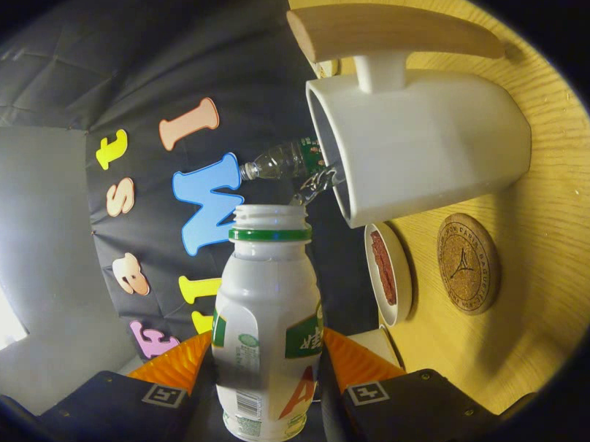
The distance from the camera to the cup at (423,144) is 76 mm.
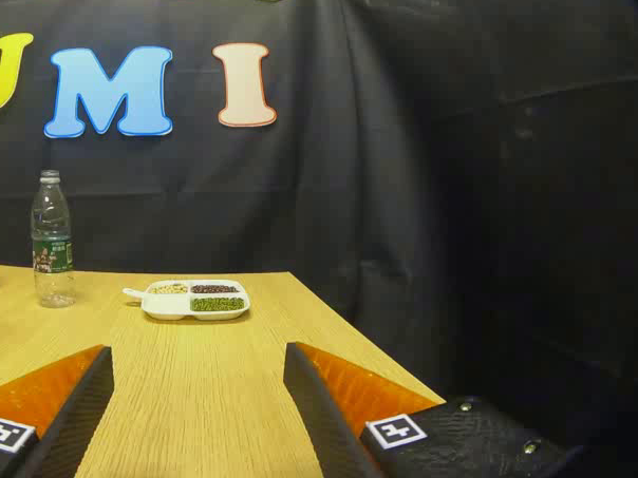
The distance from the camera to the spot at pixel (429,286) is 824 mm.
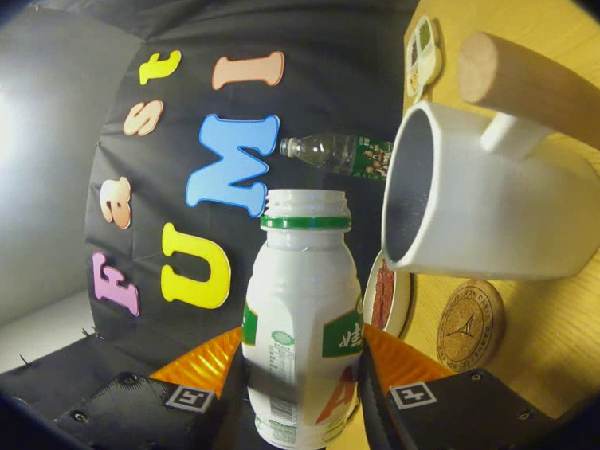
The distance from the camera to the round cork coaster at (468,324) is 132 mm.
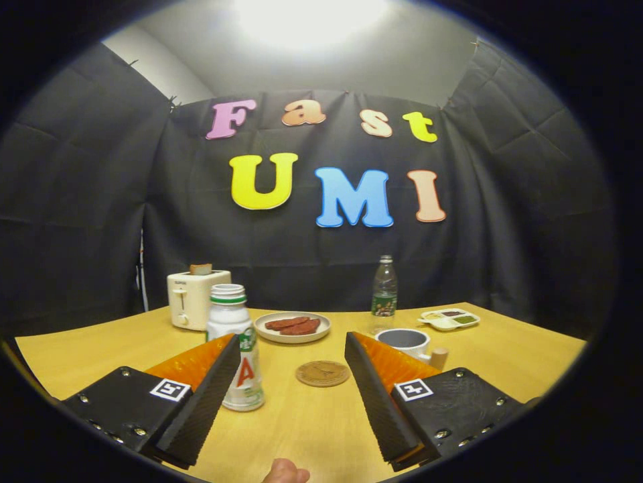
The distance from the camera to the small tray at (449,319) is 507 mm.
